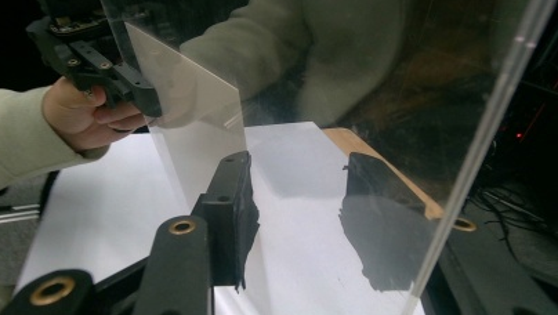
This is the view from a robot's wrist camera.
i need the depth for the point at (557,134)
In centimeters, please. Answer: around 152.6 centimeters
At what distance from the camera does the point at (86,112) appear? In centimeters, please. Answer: around 25.6 centimeters
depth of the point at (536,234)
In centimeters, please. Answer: around 158.7 centimeters
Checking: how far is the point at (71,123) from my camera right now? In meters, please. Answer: around 0.268 meters
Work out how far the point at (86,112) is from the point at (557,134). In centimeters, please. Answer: around 202.6 centimeters
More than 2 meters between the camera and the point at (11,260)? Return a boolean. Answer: false
